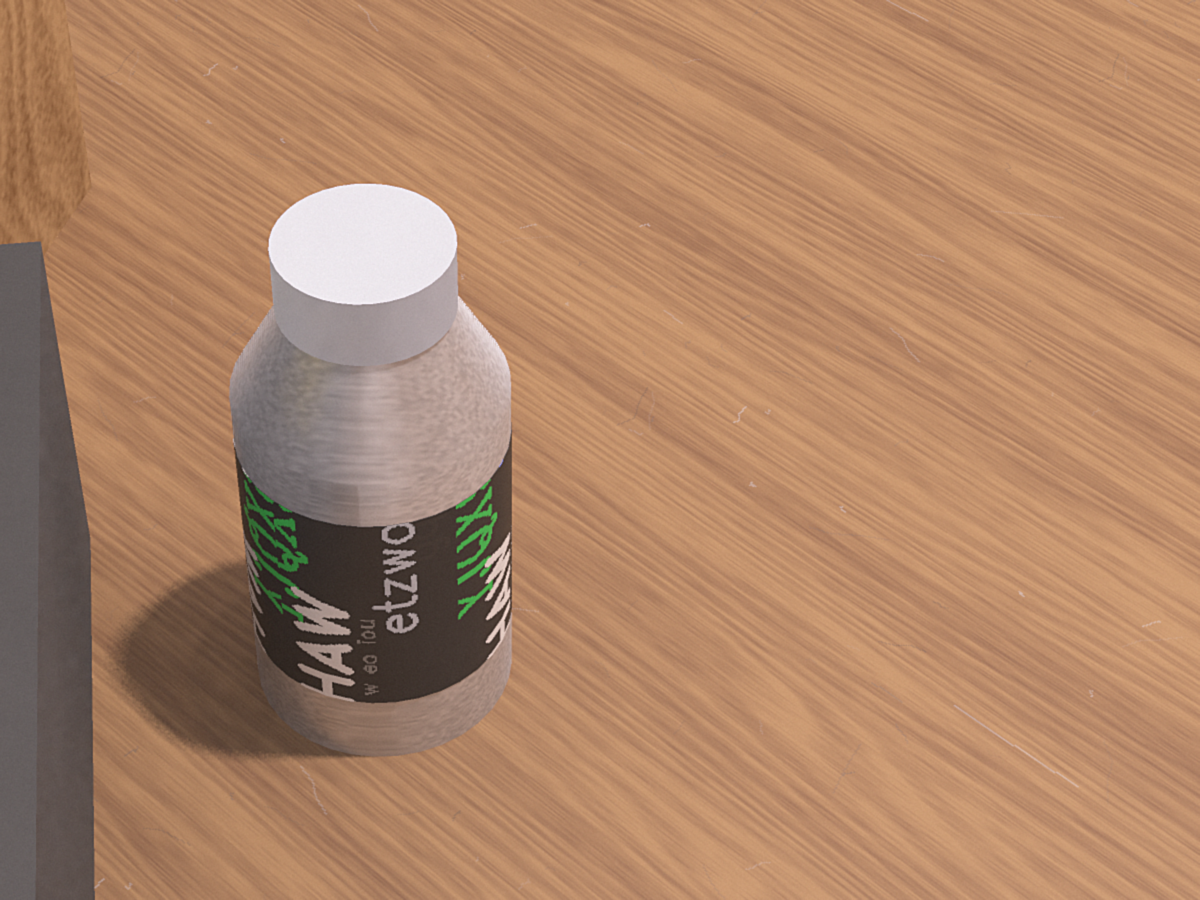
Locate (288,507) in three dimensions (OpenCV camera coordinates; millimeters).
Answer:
(-51, 9, 427)

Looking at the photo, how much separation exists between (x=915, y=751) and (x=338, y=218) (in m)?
0.146

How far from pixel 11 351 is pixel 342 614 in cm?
7.1

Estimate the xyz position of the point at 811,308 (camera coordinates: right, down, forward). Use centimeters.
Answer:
(4.6, -3.0, 55.7)

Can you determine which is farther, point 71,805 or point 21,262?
point 21,262

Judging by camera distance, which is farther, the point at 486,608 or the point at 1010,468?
the point at 1010,468

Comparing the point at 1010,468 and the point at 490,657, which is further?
the point at 1010,468

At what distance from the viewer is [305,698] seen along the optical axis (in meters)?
0.461

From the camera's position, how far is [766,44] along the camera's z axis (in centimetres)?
62.6

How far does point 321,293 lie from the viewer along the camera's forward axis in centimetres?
40.4

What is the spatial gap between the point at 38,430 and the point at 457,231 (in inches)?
6.82

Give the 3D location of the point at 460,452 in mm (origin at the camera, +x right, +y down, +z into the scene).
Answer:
(-23, 0, 422)

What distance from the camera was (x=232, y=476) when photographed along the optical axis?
0.516m

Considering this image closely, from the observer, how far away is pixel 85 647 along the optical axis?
0.468m

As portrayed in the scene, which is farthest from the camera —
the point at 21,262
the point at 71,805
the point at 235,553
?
the point at 235,553

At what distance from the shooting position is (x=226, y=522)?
507 millimetres

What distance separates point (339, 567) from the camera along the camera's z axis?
0.432m

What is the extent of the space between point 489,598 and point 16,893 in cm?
12.3

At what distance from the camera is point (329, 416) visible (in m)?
0.415

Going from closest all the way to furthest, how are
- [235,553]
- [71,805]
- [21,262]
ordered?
[71,805], [21,262], [235,553]

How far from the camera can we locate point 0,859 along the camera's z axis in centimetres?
35.5

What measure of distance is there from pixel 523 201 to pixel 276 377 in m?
0.171

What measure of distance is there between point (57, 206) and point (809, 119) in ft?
0.570
